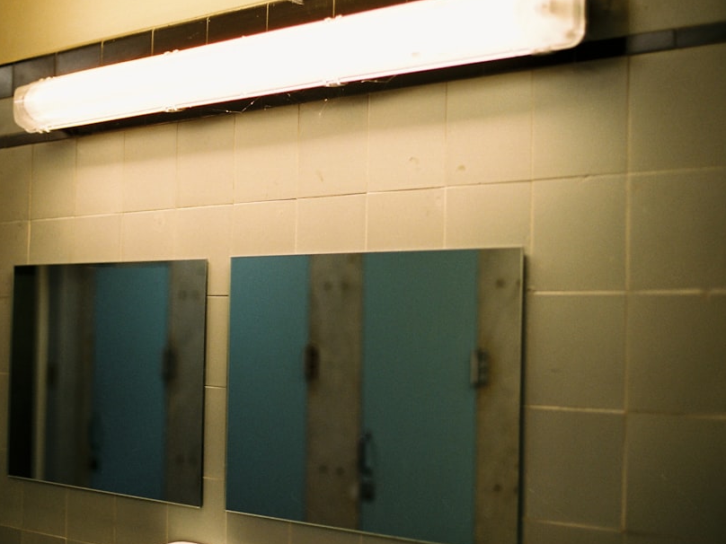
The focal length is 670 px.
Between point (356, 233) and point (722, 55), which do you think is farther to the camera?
point (356, 233)

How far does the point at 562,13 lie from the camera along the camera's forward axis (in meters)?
1.07

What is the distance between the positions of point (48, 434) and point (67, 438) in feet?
0.22

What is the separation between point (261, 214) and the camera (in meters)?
1.46

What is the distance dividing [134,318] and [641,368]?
113 cm

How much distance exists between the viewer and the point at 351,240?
1360 mm

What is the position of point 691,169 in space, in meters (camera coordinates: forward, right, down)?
(1.09, 0.53, -0.17)

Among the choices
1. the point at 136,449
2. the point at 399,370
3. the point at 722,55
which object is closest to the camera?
the point at 722,55

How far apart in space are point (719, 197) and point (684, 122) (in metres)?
0.14

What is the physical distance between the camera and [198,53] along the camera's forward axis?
138 cm

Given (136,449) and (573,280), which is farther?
(136,449)

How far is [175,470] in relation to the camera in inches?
60.1

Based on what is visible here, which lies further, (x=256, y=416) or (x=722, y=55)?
(x=256, y=416)

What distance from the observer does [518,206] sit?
1.21 m

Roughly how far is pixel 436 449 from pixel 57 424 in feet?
3.39

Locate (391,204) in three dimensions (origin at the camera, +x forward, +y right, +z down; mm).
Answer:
(1326, 56, -135)

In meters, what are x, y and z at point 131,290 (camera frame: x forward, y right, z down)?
(1.61, -0.56, 0.04)

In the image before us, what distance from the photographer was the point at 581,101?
3.85 feet

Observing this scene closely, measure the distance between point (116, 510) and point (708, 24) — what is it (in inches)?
63.3

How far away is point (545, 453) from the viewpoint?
116cm

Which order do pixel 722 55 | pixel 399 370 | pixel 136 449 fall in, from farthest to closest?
pixel 136 449, pixel 399 370, pixel 722 55

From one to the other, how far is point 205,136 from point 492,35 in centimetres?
73

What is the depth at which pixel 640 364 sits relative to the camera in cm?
111
